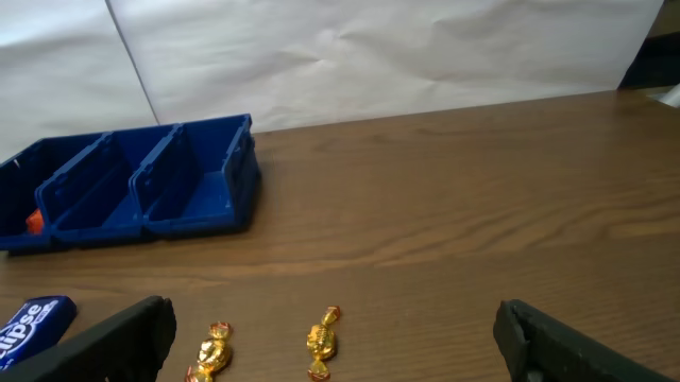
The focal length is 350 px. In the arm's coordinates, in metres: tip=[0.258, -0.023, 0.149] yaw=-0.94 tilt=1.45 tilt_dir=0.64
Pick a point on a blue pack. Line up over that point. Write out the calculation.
Blue pack: at (32, 317)
Where the gripper would land: below the picture
Error right in the picture ≈ -0.272 m
Error up in the picture ≈ 0.106 m
Picture right, in the arm's axes = (cos(yaw), sin(yaw)) = (cos(-0.94), sin(-0.94)) = (0.590, -0.808)
Picture up, in the arm's axes = (-sin(yaw), cos(yaw)) = (0.808, 0.590)
Move = error right · picture right + error up · picture up = -0.272 · (0.590, -0.808) + 0.106 · (0.808, 0.590) = (-0.075, 0.282) m
Target = tip + move = (0.258, -0.023) + (-0.075, 0.282) = (0.183, 0.259) m
Distance to move = √((-0.075)² + 0.282²) = 0.292 m
Lined up to begin with (within 0.02 m)? 0.292 ≥ 0.02, so no
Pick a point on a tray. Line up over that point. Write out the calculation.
Tray: at (138, 212)
Where the gripper would land: below the picture
Error right in the picture ≈ -0.225 m
Error up in the picture ≈ 0.214 m
Picture right, in the arm's axes = (cos(yaw), sin(yaw)) = (cos(-0.94), sin(-0.94)) = (0.590, -0.808)
Picture up, in the arm's axes = (-sin(yaw), cos(yaw)) = (0.808, 0.590)
Move = error right · picture right + error up · picture up = -0.225 · (0.590, -0.808) + 0.214 · (0.808, 0.590) = (0.040, 0.308) m
Target = tip + move = (0.258, -0.023) + (0.040, 0.308) = (0.298, 0.285) m
Distance to move = √(0.040² + 0.308²) = 0.311 m
Lined up to begin with (within 0.02 m)? 0.311 ≥ 0.02, so no
